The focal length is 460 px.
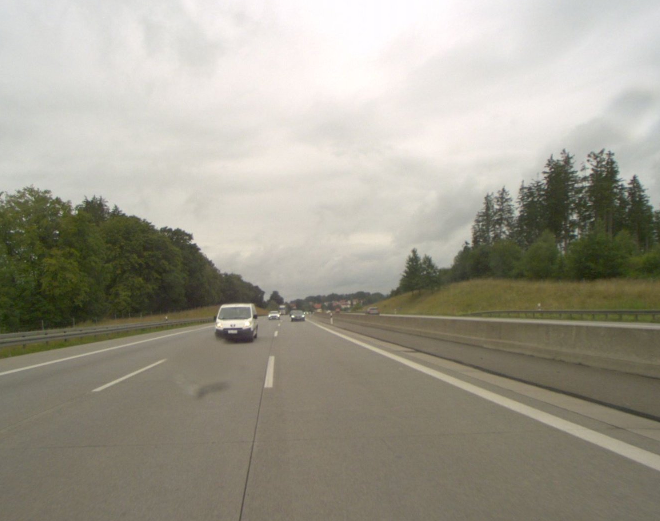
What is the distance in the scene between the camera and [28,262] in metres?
49.9

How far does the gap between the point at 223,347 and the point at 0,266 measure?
4132 centimetres

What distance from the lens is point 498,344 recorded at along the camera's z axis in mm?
14691

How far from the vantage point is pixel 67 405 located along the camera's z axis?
7759 millimetres

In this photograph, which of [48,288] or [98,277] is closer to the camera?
[48,288]

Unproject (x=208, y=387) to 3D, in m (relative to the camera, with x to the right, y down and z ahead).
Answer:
(-2.72, 2.81, 9.56)

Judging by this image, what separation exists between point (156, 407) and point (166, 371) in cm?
483

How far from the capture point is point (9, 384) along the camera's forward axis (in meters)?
10.2

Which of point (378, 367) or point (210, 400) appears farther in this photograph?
point (378, 367)

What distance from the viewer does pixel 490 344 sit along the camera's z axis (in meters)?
15.1

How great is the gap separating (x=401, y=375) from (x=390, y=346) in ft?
25.0

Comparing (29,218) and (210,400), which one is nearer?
(210,400)

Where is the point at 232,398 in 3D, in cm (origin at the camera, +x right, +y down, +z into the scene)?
(-188, 263, 827)

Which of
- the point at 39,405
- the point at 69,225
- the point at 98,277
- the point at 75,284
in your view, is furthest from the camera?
the point at 98,277

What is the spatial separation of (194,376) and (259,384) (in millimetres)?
2443

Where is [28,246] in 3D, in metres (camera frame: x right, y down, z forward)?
(-40.97, -1.96, 58.09)

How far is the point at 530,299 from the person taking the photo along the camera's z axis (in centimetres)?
5423

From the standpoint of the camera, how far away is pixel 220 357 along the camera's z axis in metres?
15.6

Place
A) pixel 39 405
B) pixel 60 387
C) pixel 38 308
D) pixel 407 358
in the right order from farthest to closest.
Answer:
pixel 38 308
pixel 407 358
pixel 60 387
pixel 39 405

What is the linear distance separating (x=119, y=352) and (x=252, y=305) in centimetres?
787

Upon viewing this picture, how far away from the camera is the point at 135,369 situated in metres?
12.5

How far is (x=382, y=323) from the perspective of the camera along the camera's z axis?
31.6 meters

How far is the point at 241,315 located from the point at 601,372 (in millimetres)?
16821
